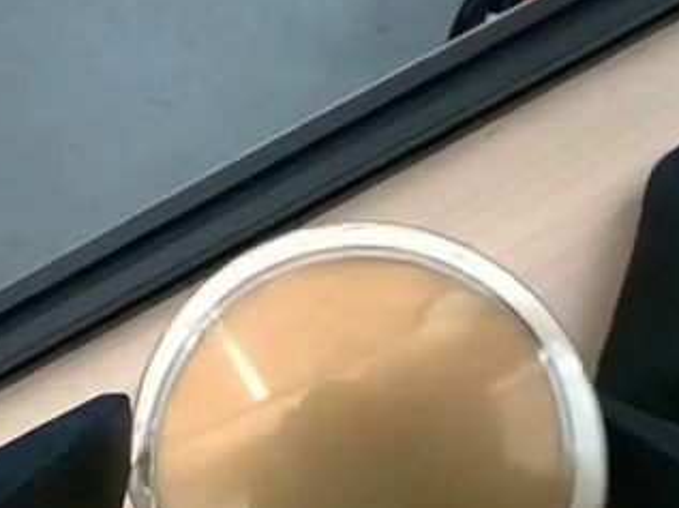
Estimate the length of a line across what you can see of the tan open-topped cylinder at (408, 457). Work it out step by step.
Physical size ≈ 5.6 cm
Opposite edges: (138, 457), (602, 457)
Apparent size = 602 − 138 = 464 px
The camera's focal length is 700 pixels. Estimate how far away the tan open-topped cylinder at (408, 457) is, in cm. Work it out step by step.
Distance from the camera = focal length × physical size ÷ apparent size = 700 × 5.6 ÷ 464 = 8.4 cm
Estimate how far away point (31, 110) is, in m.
1.250
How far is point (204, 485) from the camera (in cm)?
8.5
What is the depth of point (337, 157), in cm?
19.3
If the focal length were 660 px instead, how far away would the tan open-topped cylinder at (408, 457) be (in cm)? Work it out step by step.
Distance from the camera = focal length × physical size ÷ apparent size = 660 × 5.6 ÷ 464 = 8.0 cm
